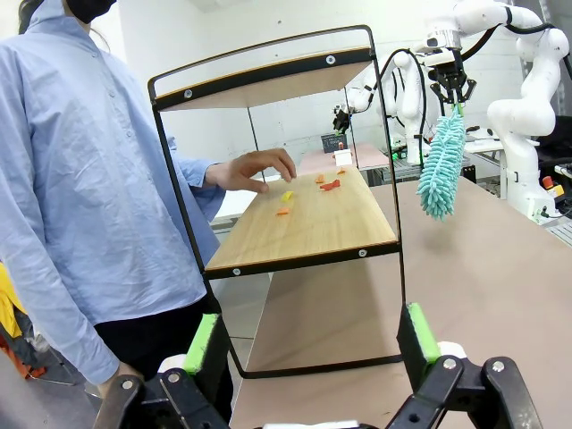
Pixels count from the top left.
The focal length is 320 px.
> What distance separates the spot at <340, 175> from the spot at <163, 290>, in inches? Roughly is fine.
15
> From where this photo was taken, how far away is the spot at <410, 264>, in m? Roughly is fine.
0.55
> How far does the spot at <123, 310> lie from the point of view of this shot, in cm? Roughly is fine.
42
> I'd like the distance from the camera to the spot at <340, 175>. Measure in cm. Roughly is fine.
59
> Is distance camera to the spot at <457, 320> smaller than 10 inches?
No.
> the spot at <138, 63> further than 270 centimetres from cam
No.
